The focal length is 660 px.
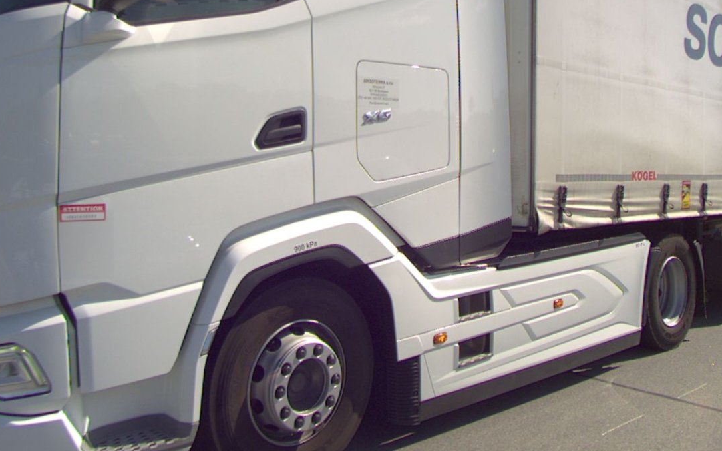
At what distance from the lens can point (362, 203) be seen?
344cm

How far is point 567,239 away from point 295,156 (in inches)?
119

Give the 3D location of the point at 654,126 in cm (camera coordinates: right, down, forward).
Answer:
(239, -78, 541)

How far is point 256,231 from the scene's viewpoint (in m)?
3.07

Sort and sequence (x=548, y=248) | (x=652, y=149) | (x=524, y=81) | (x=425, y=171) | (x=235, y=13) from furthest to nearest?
(x=652, y=149) > (x=548, y=248) > (x=524, y=81) > (x=425, y=171) > (x=235, y=13)

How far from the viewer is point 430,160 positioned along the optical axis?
3742mm

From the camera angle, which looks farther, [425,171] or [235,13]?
[425,171]

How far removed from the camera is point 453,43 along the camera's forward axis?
383cm

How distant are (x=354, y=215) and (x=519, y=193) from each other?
53.3 inches

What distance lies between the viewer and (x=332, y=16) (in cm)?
319

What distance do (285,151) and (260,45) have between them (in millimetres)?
484

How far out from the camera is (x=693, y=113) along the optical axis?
5.86 meters

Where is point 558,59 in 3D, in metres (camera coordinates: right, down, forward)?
(1.36, -1.10, 4.54)

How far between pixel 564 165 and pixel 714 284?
3706 millimetres

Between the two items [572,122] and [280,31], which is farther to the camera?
[572,122]

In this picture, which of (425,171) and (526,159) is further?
(526,159)

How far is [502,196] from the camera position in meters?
4.23

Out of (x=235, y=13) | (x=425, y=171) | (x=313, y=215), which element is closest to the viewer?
(x=235, y=13)

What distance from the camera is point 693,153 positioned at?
5.86 meters

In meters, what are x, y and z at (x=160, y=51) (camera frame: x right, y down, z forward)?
(-0.88, -0.73, 2.85)

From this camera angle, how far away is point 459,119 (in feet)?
12.7

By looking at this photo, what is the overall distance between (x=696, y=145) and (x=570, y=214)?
217 centimetres

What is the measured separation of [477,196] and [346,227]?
1.00 m
